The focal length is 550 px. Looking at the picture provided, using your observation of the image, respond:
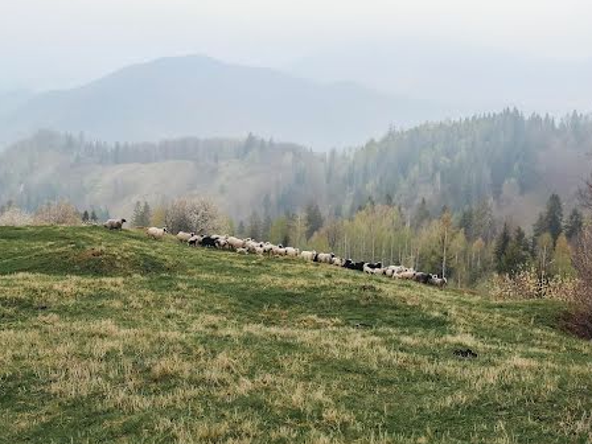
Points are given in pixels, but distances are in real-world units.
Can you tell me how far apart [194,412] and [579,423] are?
7.89m

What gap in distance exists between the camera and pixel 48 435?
451 inches

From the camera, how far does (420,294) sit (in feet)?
104

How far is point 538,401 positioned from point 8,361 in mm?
13858

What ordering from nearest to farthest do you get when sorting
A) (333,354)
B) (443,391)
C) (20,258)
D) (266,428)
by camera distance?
(266,428) → (443,391) → (333,354) → (20,258)

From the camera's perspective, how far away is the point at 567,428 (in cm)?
1138

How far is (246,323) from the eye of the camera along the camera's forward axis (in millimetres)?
22722

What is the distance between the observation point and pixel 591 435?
11.1 meters

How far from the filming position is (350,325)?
921 inches

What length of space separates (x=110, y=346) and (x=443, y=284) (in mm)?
36178

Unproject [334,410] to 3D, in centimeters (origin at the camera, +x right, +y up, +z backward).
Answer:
(84, -396, -1230)

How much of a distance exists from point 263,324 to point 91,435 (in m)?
11.6

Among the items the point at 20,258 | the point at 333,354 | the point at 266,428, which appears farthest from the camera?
the point at 20,258

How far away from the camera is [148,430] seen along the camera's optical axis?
11393 mm

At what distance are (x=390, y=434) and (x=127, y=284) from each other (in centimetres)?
2026

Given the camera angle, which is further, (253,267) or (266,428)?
(253,267)

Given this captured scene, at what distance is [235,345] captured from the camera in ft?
60.3

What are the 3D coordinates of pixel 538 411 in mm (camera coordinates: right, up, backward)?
(5305, -4090, -12561)

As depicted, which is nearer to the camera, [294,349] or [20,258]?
[294,349]

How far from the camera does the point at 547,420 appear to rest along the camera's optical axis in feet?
39.4

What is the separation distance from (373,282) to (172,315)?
14.4 meters

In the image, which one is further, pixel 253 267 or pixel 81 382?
pixel 253 267

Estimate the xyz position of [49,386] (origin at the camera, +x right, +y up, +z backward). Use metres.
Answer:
(-6.05, -3.97, -14.18)
